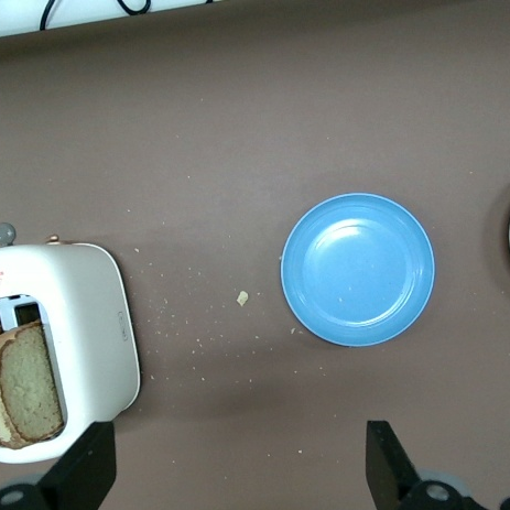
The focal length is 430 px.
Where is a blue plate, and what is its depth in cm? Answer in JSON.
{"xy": [357, 267], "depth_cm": 56.8}
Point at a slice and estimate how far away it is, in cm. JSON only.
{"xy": [19, 391], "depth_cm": 38.2}
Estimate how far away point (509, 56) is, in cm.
56.5
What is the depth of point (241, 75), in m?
0.572
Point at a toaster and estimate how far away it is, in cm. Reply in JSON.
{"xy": [58, 283], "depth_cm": 42.9}
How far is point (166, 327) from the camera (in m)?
0.585
